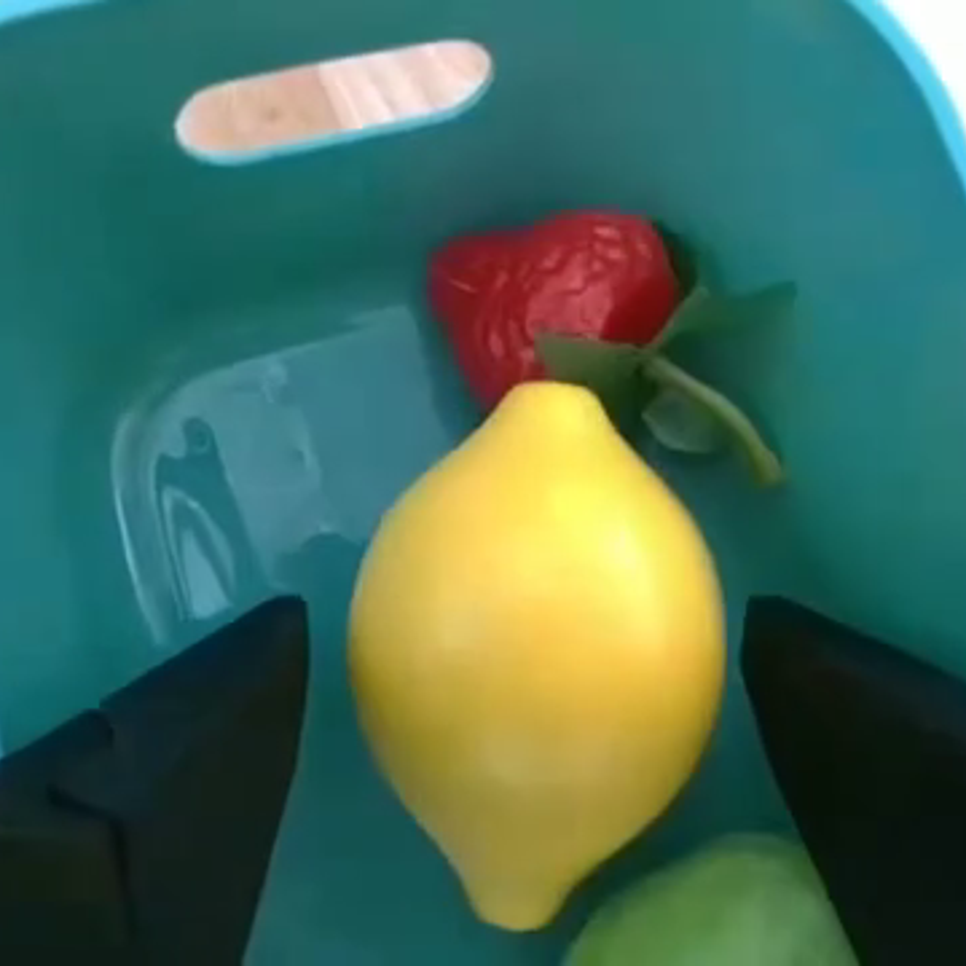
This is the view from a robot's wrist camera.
If the light-green ball slid into the yellow lemon, which way would the yellow lemon get knocked from the camera's view, right or left?
left

So that the arms' paths don't cross, which object should the right-hand arm in the image handle, the yellow lemon or the light-green ball?
the light-green ball

If you read the image row by row starting at the top edge, which of the yellow lemon or the red strawberry located at (559, 291) comes up first?
the red strawberry

If y grows downward from the top of the photo, does the red strawberry located at (559, 291) have a smaller y than the yellow lemon?
yes

